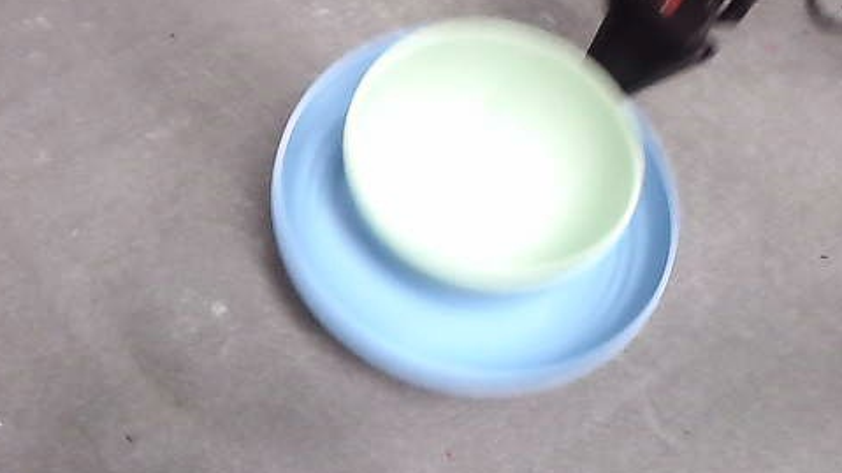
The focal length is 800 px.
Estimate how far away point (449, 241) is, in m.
0.41
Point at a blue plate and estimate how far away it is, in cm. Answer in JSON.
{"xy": [452, 340], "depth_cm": 39.9}
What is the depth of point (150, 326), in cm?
42.8
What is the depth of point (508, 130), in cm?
42.1
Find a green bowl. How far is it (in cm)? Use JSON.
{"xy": [494, 159], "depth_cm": 42.1}
